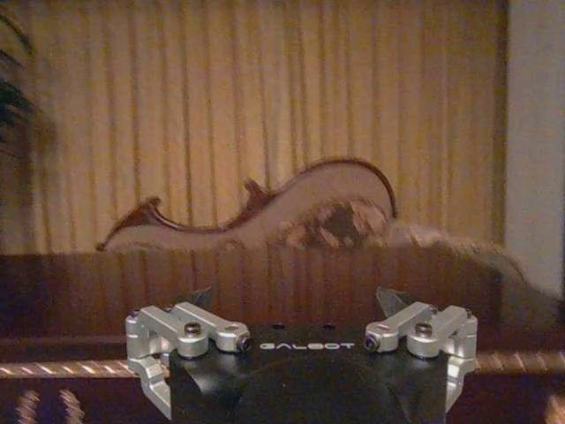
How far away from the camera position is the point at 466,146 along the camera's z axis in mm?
2442

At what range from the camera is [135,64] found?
2.394 metres

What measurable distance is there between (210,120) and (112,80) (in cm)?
74.0

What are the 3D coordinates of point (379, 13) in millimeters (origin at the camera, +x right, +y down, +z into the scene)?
(703, -1395, 2383)

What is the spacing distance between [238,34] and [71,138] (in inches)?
55.04

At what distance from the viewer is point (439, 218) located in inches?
97.86

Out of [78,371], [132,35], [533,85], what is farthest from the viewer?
[132,35]

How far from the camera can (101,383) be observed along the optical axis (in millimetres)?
351

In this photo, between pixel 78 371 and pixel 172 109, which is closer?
pixel 78 371

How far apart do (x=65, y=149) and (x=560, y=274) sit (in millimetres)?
3087

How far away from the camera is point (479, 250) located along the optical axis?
108.7 centimetres

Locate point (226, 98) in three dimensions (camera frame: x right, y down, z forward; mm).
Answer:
(-363, -810, 2415)

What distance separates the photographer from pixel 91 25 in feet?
7.795

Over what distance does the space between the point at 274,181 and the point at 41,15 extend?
198.3 centimetres

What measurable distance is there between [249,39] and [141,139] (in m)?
1.028

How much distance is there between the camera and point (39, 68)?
2405mm

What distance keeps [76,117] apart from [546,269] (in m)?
3.045

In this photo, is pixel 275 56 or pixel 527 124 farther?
pixel 275 56

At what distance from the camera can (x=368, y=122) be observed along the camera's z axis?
8.008 feet

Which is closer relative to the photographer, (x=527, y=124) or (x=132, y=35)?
(x=527, y=124)

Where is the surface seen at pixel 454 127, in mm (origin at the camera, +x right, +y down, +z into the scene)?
(1249, -613, 2433)

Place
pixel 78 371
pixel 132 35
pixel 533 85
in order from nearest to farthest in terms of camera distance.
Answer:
1. pixel 78 371
2. pixel 533 85
3. pixel 132 35

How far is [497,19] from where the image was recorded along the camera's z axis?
7.766ft
